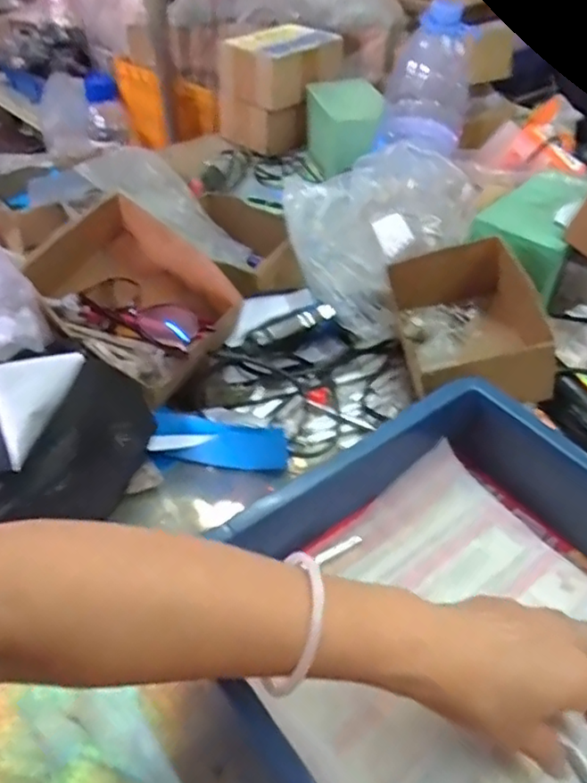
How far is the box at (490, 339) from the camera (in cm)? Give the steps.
Edge pixels: (395, 325), (549, 325)
True size ≈ 13.7 cm
Size in pixels = 549 − 395 = 154 px
Focal length ≈ 620 px
Depth = focal length × true size / size in pixels = 620 × 13.7 / 154 = 55.2 cm
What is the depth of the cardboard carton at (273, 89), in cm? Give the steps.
Edge pixels: (280, 25), (280, 154)
True size ≈ 20.3 cm
Size in pixels = 154 − 25 = 129 px
Depth = focal length × true size / size in pixels = 620 × 20.3 / 129 = 97.6 cm
